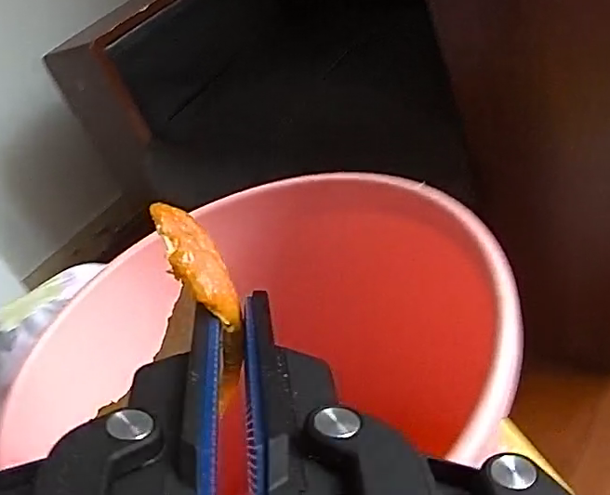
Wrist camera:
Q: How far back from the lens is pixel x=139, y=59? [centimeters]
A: 84.8 centimeters
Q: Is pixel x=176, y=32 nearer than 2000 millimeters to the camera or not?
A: yes
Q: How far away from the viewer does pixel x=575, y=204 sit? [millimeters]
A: 525 millimeters
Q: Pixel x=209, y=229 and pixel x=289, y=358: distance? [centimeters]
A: 21.9 centimeters
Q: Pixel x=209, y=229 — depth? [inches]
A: 12.2 inches
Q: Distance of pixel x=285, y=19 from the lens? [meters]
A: 1.091 meters
